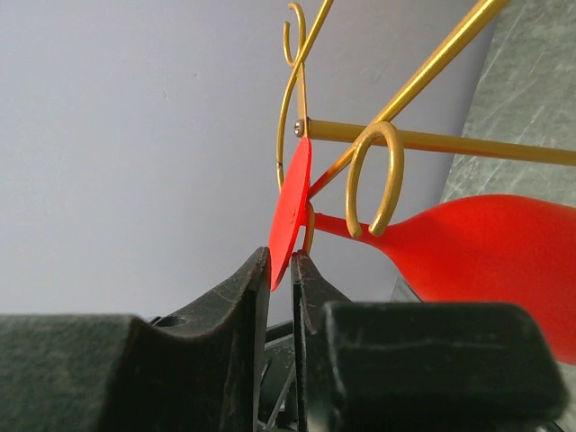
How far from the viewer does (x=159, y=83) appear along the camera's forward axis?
0.487 metres

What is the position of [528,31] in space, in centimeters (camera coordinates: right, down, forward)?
(30.0, -23.3, 44.8)

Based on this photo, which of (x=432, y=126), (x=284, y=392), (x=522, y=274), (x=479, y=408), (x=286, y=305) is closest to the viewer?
(x=479, y=408)

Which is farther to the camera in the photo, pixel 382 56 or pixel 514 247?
pixel 382 56

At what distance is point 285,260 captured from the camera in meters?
0.148

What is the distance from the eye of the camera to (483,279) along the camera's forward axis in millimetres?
167

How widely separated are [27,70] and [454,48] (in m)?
0.557

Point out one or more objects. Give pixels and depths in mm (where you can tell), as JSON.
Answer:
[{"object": "scroll curl", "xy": [378, 175], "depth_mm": 600}, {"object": "red disc", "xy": [292, 202]}]

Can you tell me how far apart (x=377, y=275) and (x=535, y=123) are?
0.365 m

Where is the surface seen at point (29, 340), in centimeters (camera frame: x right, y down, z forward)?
(-2.5, 1.2, 3.3)

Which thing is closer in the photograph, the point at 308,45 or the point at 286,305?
the point at 308,45

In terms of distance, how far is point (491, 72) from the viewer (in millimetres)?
503

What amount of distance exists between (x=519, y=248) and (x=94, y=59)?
20.59 inches

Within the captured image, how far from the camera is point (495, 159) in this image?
48.3cm

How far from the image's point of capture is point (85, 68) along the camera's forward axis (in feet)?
1.521

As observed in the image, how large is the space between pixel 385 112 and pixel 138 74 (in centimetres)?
47.6

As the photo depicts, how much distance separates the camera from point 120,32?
45.7 cm

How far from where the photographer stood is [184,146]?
52.4 centimetres
